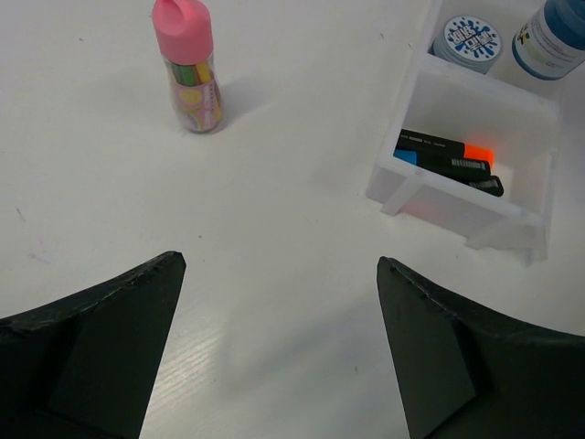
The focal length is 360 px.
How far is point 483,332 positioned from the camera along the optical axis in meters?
0.070

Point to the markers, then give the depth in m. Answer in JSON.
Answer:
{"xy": [452, 160], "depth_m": 0.357}

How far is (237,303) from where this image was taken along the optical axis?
0.309 metres

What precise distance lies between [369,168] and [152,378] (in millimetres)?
301

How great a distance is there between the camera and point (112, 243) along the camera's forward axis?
0.315 metres

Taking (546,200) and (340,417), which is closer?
(340,417)

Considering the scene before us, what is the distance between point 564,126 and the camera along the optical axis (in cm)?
42.1

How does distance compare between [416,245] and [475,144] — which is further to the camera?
[475,144]

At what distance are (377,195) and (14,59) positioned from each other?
40.0cm

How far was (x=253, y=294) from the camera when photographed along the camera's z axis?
1.028 feet

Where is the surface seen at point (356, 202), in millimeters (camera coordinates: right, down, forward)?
(63, -20, 356)

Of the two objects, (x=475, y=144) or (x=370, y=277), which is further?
(x=475, y=144)

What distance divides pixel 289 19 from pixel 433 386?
45.1 cm

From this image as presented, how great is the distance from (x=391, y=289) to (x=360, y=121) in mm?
299

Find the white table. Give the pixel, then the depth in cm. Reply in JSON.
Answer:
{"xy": [302, 110], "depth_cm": 38.8}

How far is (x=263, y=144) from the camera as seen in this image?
36.7cm

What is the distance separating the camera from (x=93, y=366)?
0.086 m

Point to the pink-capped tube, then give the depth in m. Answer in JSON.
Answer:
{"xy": [189, 74], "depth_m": 0.292}

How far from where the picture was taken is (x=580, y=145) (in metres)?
0.413

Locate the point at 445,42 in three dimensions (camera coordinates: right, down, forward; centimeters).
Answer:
(14.9, -17.6, 34.7)
